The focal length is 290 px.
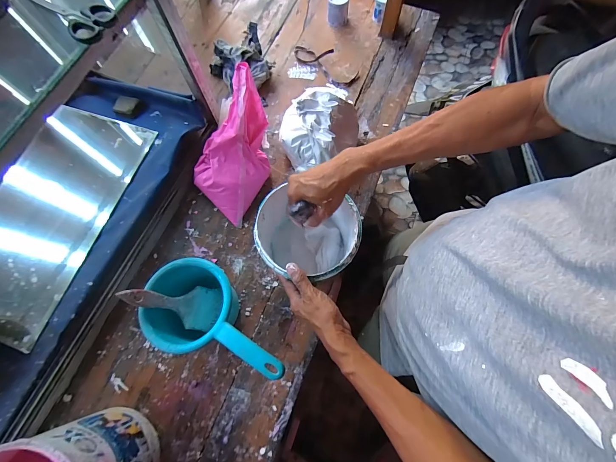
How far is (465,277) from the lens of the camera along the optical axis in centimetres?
27.6

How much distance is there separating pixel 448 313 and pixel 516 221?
0.105 meters

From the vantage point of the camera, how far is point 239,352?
43.9 centimetres

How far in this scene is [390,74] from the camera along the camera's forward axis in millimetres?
756

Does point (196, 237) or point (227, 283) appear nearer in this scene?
point (227, 283)

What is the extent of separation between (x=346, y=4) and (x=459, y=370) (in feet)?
2.974

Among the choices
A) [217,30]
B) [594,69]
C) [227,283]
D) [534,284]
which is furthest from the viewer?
[217,30]

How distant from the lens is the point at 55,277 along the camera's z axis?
1.904 feet

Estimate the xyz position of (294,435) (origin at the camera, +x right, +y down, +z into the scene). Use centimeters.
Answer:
(-5.4, 79.4, 112.7)

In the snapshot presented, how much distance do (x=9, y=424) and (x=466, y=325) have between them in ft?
2.405

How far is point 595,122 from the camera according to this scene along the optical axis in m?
0.257

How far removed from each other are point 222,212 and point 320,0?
708mm

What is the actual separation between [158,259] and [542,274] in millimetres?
638

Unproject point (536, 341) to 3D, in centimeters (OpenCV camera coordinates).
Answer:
(15.9, 7.7, 20.3)

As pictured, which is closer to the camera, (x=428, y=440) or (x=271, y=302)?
(x=428, y=440)

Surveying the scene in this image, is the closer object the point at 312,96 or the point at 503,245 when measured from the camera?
the point at 503,245

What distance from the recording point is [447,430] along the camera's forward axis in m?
0.302

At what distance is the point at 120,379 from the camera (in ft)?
1.819

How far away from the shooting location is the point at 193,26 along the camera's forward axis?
2.736 feet

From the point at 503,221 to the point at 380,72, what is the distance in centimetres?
62.6

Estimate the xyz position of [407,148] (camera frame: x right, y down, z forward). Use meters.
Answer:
(0.123, -0.102, 0.359)

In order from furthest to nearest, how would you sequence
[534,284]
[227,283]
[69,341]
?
[69,341], [227,283], [534,284]

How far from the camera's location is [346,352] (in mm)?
362
